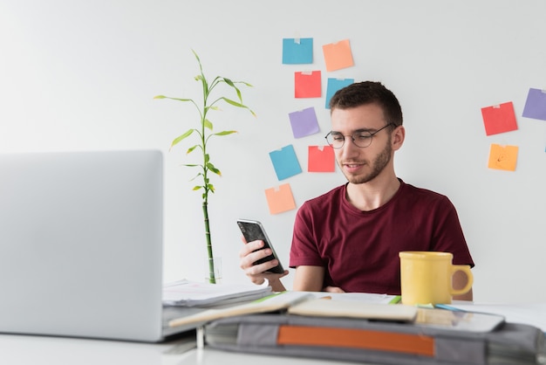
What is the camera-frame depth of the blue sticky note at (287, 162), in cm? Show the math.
Edge pixels: (280, 148), (291, 177)
Real span across the line of sight: about 13.3 cm
Span in pixels = sqrt((291 - 280)^2 + (177 - 148)^2) = 31 px
Focal length: about 630 px
Depth = focal length * real span / span in pixels = 630 * 13.3 / 31 = 270.3 cm
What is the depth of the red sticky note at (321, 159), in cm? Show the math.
Edge pixels: (307, 159), (334, 159)
Real span across the line of sight: about 11.6 cm
Span in pixels = 334 - 307 = 27 px
Depth = focal length * real span / span in pixels = 630 * 11.6 / 27 = 270.7 cm
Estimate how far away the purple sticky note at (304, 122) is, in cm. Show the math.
Edge pixels: (290, 126), (317, 119)
Real span across the line of sight: about 11.9 cm
Span in pixels = sqrt((317 - 290)^2 + (126 - 119)^2) = 28 px
Depth = focal length * real span / span in pixels = 630 * 11.9 / 28 = 267.8 cm
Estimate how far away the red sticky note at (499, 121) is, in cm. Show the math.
Edge pixels: (482, 122), (515, 115)
Real span across the line of sight: about 13.3 cm
Span in pixels = sqrt((515 - 482)^2 + (122 - 115)^2) = 34 px
Depth = focal length * real span / span in pixels = 630 * 13.3 / 34 = 246.4 cm
